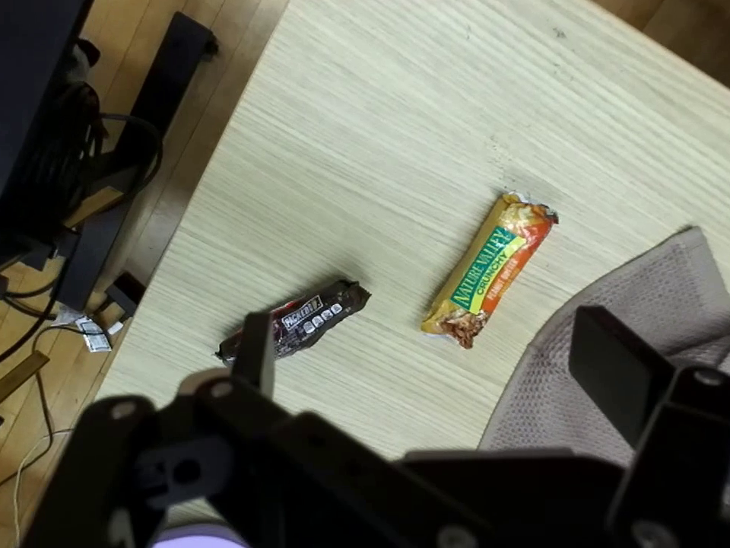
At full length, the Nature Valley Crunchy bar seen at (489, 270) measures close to twelve centimetres.
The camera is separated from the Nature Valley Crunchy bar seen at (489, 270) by forty-one centimetres.
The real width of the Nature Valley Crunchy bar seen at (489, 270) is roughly four centimetres.
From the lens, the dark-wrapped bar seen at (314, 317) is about forty-one centimetres away.
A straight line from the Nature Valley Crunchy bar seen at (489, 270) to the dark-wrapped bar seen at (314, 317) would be thirteen centimetres long.
